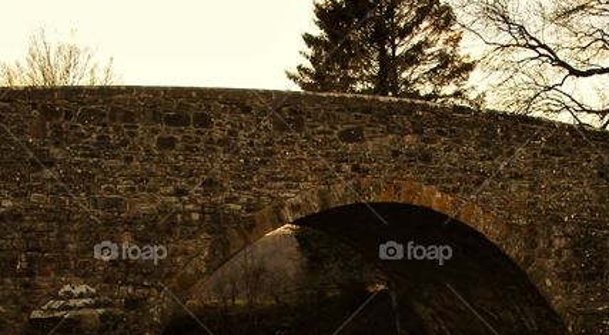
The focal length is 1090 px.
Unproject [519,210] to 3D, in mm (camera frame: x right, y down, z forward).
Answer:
(2755, 545, 13732)

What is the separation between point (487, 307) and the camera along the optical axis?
15.5m

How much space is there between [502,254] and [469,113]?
74.1 inches

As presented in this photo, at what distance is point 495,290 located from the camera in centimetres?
1501

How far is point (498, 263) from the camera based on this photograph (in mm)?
14210

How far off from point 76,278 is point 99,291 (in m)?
0.27

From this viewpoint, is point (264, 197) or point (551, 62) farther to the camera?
point (551, 62)

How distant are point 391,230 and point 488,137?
205 cm

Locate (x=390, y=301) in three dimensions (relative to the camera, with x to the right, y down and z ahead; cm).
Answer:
(192, 299, 2414)

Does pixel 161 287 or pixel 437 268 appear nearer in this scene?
pixel 161 287

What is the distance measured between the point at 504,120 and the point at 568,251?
2.03 m

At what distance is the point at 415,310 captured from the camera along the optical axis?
1744 centimetres

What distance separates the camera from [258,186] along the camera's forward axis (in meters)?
12.1

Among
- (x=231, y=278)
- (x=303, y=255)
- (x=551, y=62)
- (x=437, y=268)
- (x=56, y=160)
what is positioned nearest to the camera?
(x=56, y=160)

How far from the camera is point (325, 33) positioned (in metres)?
27.9

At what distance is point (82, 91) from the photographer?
11595mm

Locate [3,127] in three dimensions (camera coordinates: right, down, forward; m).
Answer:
(-3.03, -0.40, 11.30)

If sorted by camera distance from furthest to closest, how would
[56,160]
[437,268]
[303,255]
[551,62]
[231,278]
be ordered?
[231,278] → [303,255] → [551,62] → [437,268] → [56,160]

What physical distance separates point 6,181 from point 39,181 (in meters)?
0.32

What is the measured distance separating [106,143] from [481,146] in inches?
182

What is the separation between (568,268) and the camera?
14.1 m

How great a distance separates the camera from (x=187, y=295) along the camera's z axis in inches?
465

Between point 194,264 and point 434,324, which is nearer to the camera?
point 194,264
